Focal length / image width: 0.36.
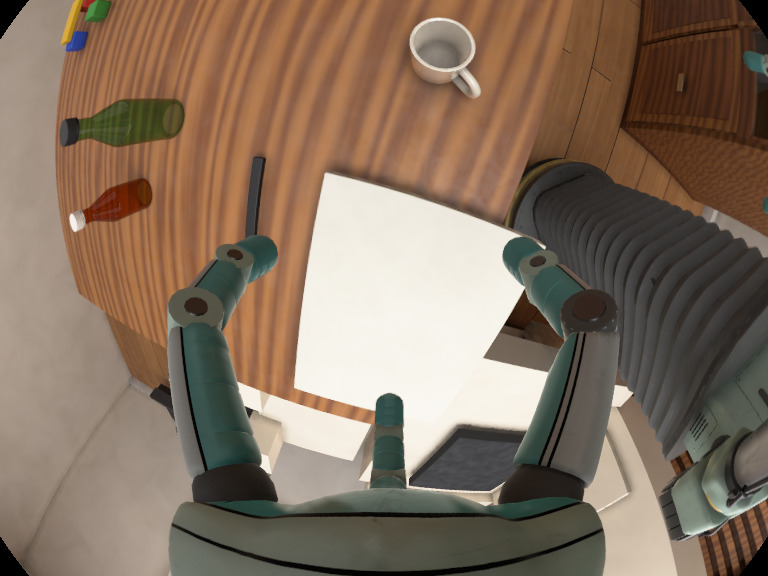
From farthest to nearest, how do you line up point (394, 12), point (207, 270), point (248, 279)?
point (394, 12) > point (248, 279) > point (207, 270)

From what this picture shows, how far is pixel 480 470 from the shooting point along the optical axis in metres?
0.91

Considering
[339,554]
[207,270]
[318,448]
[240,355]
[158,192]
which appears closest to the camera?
[339,554]

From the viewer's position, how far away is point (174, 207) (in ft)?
1.31

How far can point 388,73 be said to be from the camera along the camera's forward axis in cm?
28.4

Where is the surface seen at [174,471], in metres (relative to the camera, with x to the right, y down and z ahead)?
(-2.051, 1.797, 1.711)

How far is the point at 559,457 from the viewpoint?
3.8cm

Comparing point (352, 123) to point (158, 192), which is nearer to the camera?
point (352, 123)

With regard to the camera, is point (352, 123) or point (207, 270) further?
point (352, 123)

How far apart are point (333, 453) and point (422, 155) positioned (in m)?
1.29

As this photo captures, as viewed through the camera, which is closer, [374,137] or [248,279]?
[248,279]

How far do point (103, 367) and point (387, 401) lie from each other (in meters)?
3.48

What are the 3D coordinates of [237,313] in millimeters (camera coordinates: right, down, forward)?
(-296, 51, 501)

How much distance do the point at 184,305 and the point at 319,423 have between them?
3.647 feet

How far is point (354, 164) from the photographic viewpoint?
35.0 cm

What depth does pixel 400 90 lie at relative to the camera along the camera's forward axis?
0.29 meters

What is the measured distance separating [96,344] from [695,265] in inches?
147.69

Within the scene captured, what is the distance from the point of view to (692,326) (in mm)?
216

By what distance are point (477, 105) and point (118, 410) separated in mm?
3875

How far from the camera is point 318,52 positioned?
0.889 ft

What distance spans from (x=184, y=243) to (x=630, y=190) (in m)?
1.07

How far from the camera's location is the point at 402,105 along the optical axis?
1.000ft

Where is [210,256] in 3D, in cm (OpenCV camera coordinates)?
(-32.4, -5.9, 44.3)
